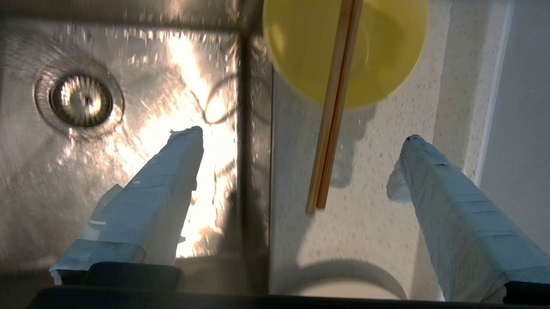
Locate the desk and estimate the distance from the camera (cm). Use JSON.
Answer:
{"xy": [365, 171], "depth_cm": 27.5}

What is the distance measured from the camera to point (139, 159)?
442 millimetres

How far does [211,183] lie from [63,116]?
24.3 cm

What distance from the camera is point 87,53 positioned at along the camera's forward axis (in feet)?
1.325

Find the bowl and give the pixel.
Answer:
[384,57]

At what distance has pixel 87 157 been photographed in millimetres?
429

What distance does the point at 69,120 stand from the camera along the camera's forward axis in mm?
417

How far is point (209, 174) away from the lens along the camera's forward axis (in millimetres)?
460

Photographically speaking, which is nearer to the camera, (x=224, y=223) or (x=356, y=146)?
(x=356, y=146)

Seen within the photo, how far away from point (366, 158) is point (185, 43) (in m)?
0.323

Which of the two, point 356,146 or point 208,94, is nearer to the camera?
point 356,146

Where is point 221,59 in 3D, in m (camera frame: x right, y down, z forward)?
(-0.086, -0.152, 0.436)

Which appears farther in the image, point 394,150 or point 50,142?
point 50,142

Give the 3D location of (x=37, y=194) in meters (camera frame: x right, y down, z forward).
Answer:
(-0.371, 0.062, 0.425)

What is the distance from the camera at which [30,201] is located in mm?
425

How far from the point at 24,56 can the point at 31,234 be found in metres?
0.272

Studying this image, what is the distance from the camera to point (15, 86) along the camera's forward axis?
396 millimetres

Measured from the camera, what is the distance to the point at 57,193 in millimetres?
430

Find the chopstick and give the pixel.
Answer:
(333, 112)

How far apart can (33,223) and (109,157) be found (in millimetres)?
157
